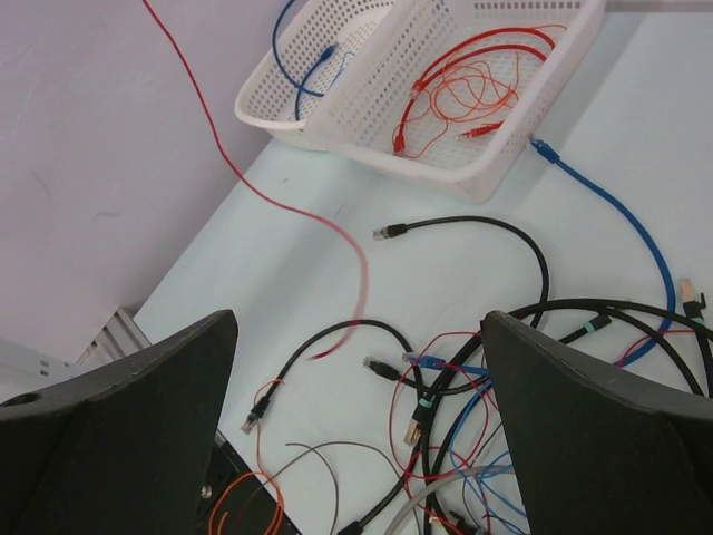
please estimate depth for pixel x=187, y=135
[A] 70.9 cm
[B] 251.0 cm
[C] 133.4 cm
[A] 70.9 cm
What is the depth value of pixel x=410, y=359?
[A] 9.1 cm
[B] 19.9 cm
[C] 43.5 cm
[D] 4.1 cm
[C] 43.5 cm
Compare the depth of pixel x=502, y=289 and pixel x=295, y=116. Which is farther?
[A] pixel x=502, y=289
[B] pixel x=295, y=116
[B] pixel x=295, y=116
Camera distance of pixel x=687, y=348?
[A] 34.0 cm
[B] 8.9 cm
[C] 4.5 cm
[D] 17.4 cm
[A] 34.0 cm
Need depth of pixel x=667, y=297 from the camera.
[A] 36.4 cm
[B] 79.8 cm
[A] 36.4 cm
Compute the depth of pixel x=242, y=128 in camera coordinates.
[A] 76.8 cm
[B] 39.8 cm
[A] 76.8 cm
